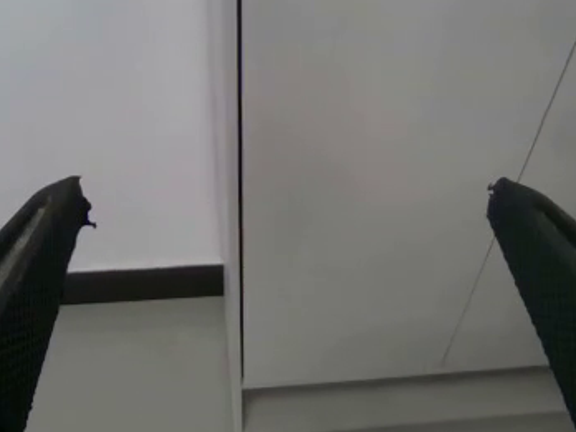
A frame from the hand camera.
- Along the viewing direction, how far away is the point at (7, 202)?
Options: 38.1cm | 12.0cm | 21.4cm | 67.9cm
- 67.9cm
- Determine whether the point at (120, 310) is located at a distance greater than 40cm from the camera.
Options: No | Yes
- Yes
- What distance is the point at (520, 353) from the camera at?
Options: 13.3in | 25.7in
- 25.7in
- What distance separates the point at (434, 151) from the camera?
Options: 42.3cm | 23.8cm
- 42.3cm
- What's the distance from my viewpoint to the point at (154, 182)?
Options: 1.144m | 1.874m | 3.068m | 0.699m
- 0.699m
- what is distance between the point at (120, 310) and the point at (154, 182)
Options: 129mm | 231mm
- 231mm
